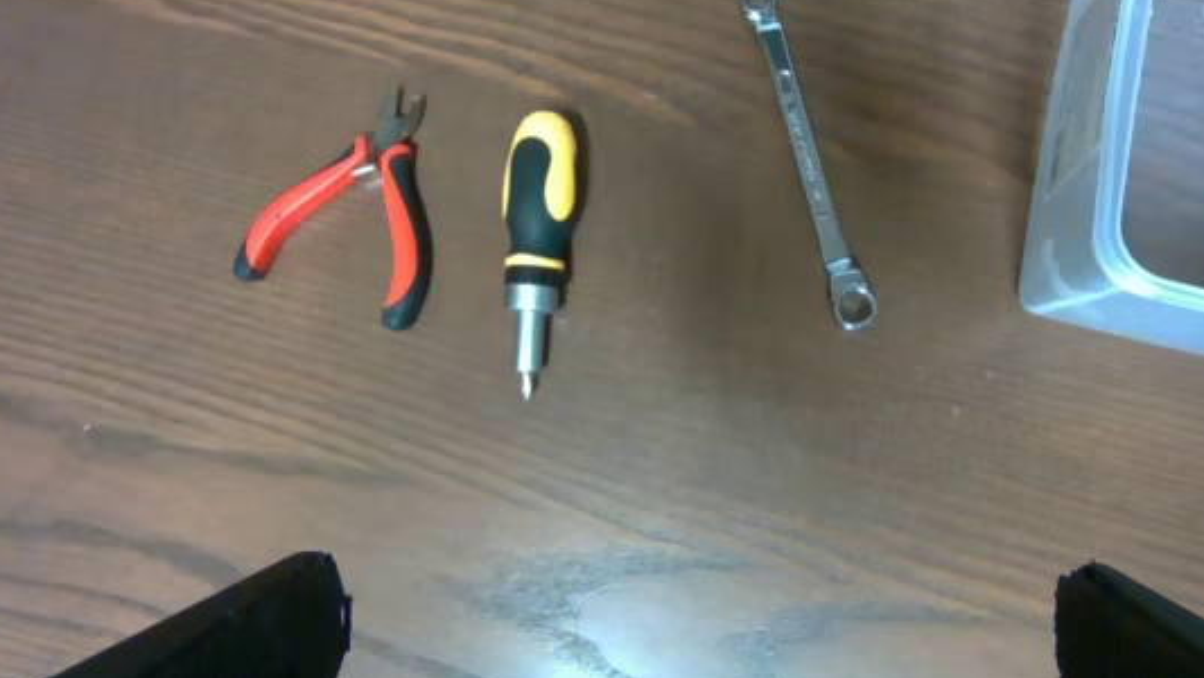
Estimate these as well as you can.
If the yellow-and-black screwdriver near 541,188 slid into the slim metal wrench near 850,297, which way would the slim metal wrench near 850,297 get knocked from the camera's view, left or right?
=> right
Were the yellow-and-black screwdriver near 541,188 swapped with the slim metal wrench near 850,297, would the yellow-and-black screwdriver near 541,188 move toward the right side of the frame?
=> yes
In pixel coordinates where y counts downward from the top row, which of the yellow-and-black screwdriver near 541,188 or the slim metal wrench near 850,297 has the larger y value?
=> the slim metal wrench
